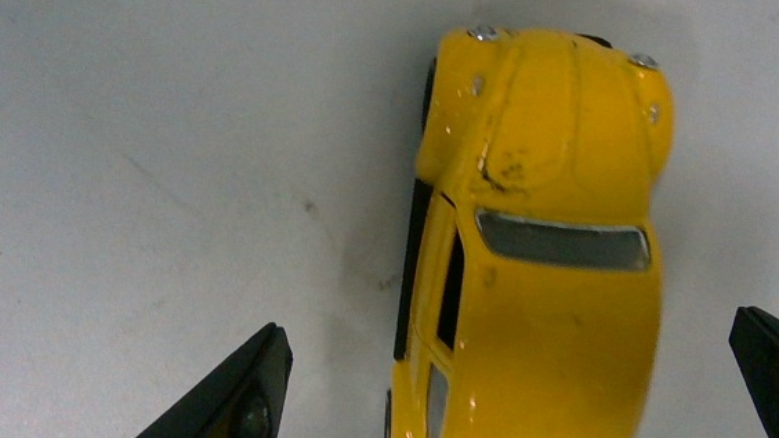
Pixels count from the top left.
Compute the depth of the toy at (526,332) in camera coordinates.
80 mm
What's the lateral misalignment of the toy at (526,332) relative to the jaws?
4 mm to the right
